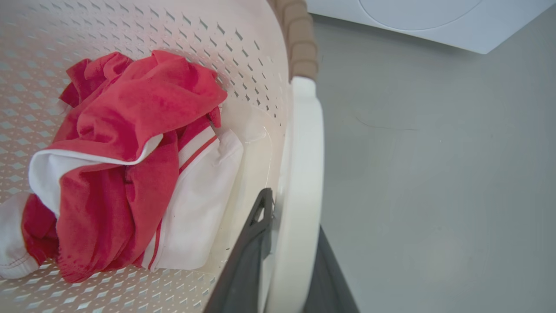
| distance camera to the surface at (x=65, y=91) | 0.196 meters |
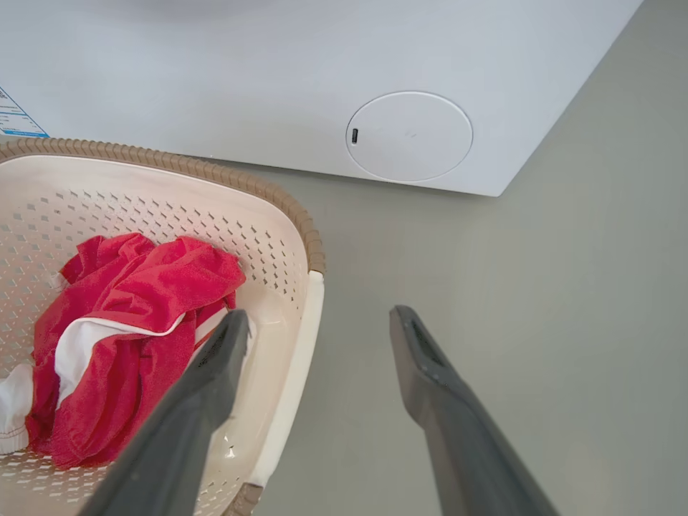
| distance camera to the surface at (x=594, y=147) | 0.420 meters |
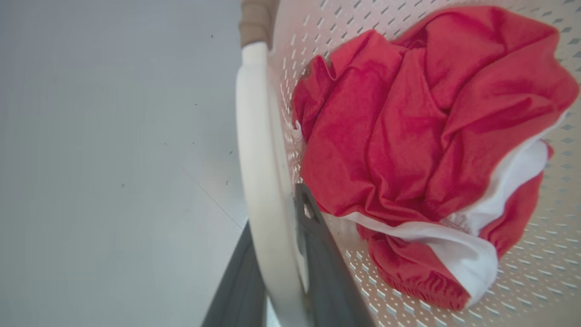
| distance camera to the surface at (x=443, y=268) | 0.147 meters |
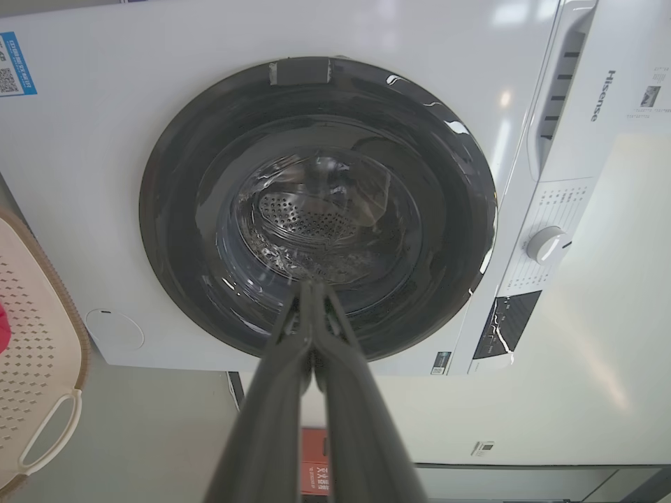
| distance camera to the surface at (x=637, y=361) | 0.893 meters |
